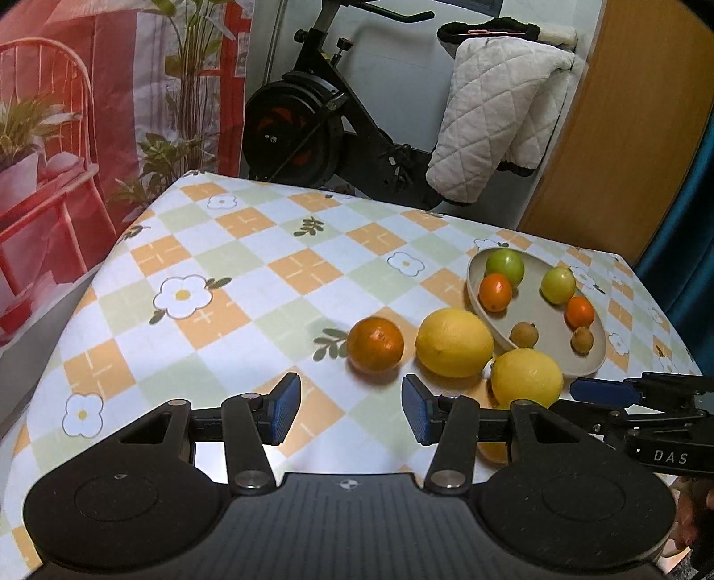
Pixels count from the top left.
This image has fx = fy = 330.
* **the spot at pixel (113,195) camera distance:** 629 millimeters
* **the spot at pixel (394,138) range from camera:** 1261 millimeters
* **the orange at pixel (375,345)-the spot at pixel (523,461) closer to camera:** the spot at pixel (523,461)
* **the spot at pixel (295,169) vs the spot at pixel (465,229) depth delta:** 751 millimeters
